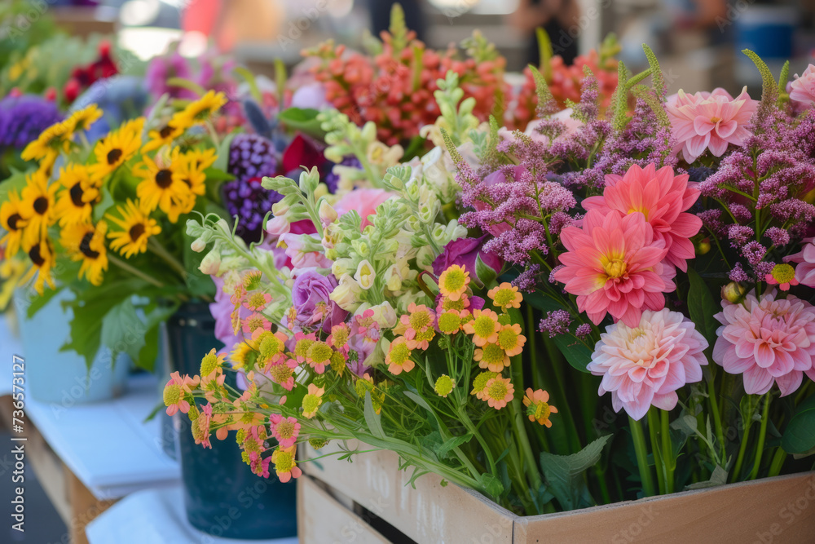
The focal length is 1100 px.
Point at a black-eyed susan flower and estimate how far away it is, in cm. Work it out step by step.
Position in the image: (37, 206)
Edges: (33, 245), (40, 170)
Size in the image = sqrt((40 - 33)^2 + (245 - 170)^2) = 75 px
True size ≈ 9.1 cm
Distance = focal length * true size / size in the image = 1100 * 9.1 / 75 = 133.5 cm
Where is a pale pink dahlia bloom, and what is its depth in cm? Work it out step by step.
Position in the image: (649, 361)
Edges: (600, 387), (699, 333)
Size in the image = sqrt((699 - 600)^2 + (387 - 333)^2) = 113 px
True size ≈ 9.7 cm
Distance = focal length * true size / size in the image = 1100 * 9.7 / 113 = 94.4 cm
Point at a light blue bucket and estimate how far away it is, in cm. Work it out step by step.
Position in the image: (64, 364)
Edges: (15, 293), (104, 400)
Size in the image = sqrt((104 - 15)^2 + (400 - 293)^2) = 139 px
True size ≈ 23.1 cm
Distance = focal length * true size / size in the image = 1100 * 23.1 / 139 = 182.8 cm
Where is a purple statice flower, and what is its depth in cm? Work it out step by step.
Position in the image: (248, 183)
Edges: (248, 241), (252, 134)
Size in the image = sqrt((252 - 248)^2 + (241 - 134)^2) = 107 px
True size ≈ 13.3 cm
Distance = focal length * true size / size in the image = 1100 * 13.3 / 107 = 136.7 cm
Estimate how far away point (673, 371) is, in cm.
94.1
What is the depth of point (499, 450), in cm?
104.8
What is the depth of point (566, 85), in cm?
159.7
